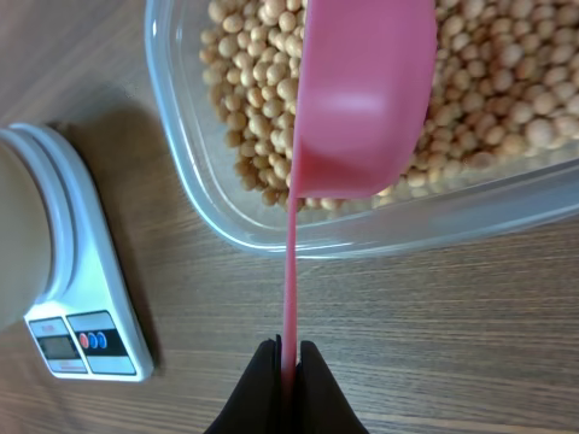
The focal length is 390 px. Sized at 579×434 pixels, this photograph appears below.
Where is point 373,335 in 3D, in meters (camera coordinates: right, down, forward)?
(0.042, 0.060, 0.197)

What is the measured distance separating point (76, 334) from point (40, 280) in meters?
0.076

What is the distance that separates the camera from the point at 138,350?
28.9 centimetres

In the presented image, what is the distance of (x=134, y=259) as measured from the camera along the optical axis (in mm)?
293

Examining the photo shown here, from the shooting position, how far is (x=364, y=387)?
20.5cm

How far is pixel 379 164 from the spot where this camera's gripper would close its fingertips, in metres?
0.060

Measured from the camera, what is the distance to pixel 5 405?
499 millimetres

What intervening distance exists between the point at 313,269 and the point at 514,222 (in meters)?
0.125

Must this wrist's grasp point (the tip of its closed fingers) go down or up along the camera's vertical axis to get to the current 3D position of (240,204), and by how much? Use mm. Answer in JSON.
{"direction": "up", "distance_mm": 39}

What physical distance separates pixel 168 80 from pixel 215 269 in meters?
0.134

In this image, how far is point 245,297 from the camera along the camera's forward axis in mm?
240

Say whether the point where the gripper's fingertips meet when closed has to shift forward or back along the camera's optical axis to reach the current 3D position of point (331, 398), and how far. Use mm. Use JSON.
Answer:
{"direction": "back", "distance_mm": 30}

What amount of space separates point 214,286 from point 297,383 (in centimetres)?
18.3

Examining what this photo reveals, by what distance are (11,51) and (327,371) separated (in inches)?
15.69

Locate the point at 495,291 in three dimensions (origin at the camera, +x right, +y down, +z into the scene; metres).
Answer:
(0.086, 0.031, 0.163)

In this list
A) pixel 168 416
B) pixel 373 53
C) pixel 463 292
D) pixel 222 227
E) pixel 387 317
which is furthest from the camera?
pixel 168 416

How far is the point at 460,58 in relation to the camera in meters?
0.132

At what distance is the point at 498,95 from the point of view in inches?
4.79

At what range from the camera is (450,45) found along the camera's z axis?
0.436 feet

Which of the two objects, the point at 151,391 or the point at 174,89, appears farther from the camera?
the point at 151,391

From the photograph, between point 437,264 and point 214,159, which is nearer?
point 214,159

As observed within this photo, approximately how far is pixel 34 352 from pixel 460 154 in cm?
47.6

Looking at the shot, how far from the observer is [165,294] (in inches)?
11.06

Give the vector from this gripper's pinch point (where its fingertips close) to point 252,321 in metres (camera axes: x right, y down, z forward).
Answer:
(-0.022, 0.029, 0.145)

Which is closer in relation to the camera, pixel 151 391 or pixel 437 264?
pixel 437 264

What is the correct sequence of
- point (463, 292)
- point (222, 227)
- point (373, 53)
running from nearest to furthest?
point (373, 53) → point (222, 227) → point (463, 292)

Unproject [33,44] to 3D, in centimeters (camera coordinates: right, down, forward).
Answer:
(-20.8, -14.1, 31.5)
